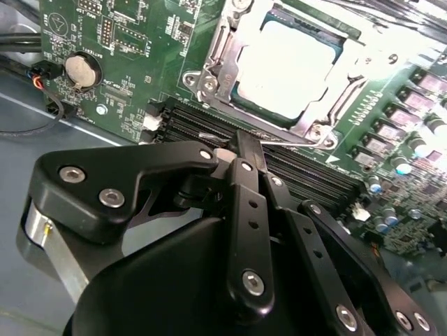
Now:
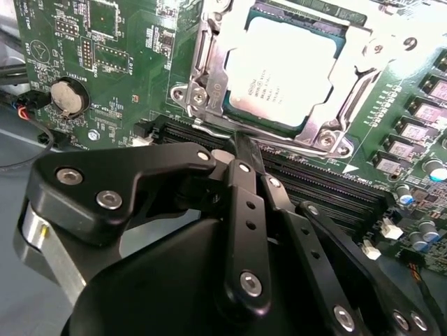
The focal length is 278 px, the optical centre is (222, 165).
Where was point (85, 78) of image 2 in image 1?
[101, 54]
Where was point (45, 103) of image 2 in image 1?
[57, 75]
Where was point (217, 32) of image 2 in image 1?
[234, 29]
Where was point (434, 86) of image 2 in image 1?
[407, 96]
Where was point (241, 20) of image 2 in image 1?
[257, 21]
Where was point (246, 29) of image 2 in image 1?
[260, 30]
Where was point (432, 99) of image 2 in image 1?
[404, 106]
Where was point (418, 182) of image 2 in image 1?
[386, 174]
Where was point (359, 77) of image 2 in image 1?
[350, 82]
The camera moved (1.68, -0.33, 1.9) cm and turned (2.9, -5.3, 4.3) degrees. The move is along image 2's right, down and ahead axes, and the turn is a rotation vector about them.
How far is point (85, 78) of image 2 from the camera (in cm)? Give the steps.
Match in image 1: (101, 54)
Lens distortion: small
Corrected for the turn = (101, 54) rotated by (-2.9, 5.3, -4.3) degrees = (125, 81)
Shift in x = 125 − 85 = 40 px
Pixels from centre = 125 − 222 = -97 px
Depth = (focal length × move right − pixels from centre × move ahead) / shift = (278 × 1.68 − (-97) × 1.9) / 40 = (467.04 − (-184.3)) / 40 = 651.34 / 40 = 16.3 cm
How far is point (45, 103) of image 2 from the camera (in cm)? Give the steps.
Match in image 1: (57, 75)
Lens distortion: small
Corrected for the turn = (57, 75) rotated by (-2.9, 5.3, -4.3) degrees = (87, 105)
Shift in x = 87 − 45 = 42 px
Pixels from centre = 87 − 222 = -135 px
Depth = (focal length × move right − pixels from centre × move ahead) / shift = (278 × 1.68 − (-135) × 1.9) / 42 = (467.04 − (-256.5)) / 42 = 723.54 / 42 = 17.2 cm
